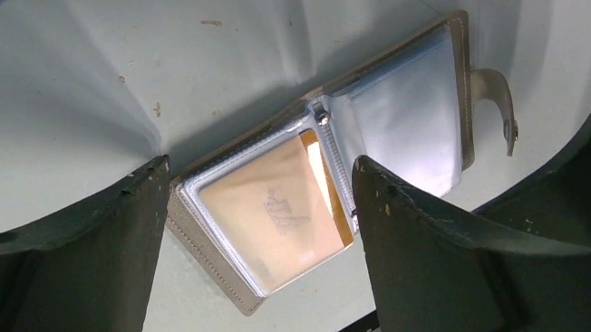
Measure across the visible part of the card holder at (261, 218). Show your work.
True size ≈ 18.2 cm
Edge pixels: (194, 256), (494, 70)
Size in the image = √((494 − 194)² + (256 − 70)²) = 353 px
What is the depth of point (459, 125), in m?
0.202
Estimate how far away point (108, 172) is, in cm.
14.8
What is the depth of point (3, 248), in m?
0.063
